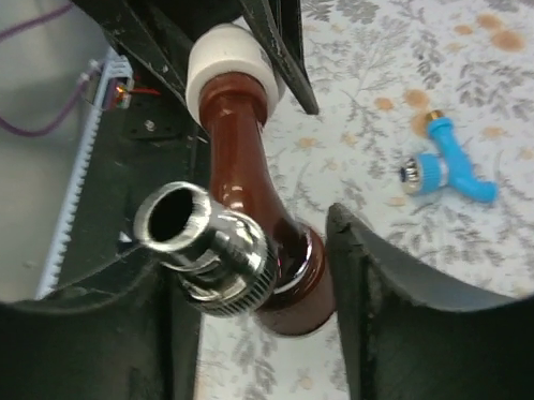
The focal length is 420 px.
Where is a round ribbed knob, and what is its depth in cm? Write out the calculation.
Location: (220, 253)
Edge pixels: (161, 187), (259, 305)
Apparent size = sqrt((259 - 161)^2 + (305 - 187)^2) = 153 px
True size: about 3.6 cm
Distance from the camera = focal length * true size / apparent size = 420 * 3.6 / 153 = 9.9 cm
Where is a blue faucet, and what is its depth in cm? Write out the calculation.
Location: (425, 173)
Edge pixels: (408, 193), (465, 154)
Apparent size = sqrt((465 - 408)^2 + (193 - 154)^2) = 69 px
True size: about 7.0 cm
Distance from the camera = focal length * true size / apparent size = 420 * 7.0 / 69 = 42.6 cm
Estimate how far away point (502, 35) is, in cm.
53.6
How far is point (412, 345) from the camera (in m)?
0.061
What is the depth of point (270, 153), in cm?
45.7
